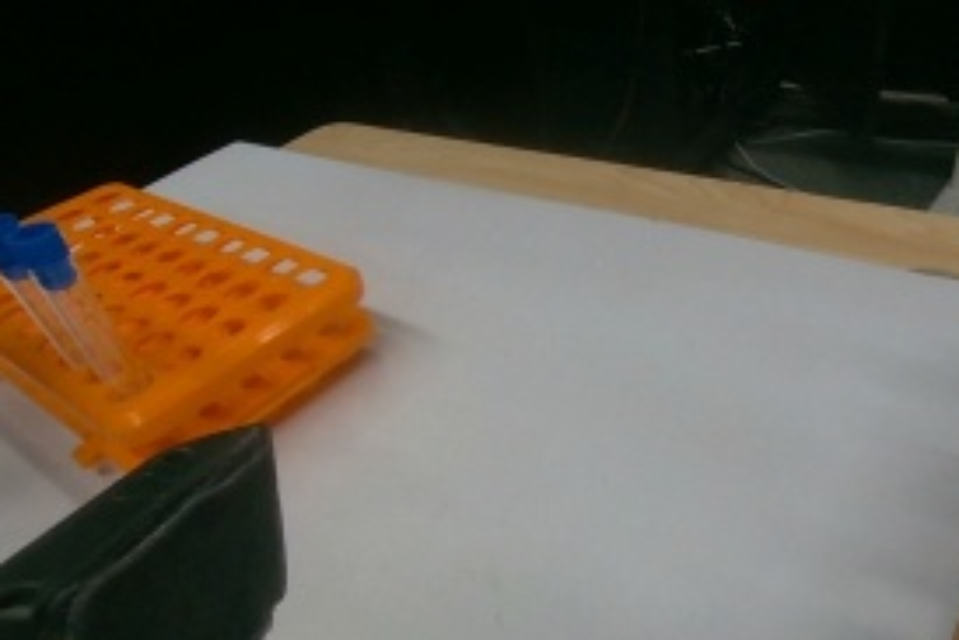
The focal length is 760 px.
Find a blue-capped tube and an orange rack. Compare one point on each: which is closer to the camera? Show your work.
Blue-capped tube: at (36, 243), depth ≈ 24.9 cm
Orange rack: at (243, 320), depth ≈ 32.5 cm
Depths: 24.9 < 32.5
Answer: blue-capped tube
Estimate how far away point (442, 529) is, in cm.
28.4
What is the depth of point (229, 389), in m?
0.311
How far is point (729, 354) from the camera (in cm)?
33.9
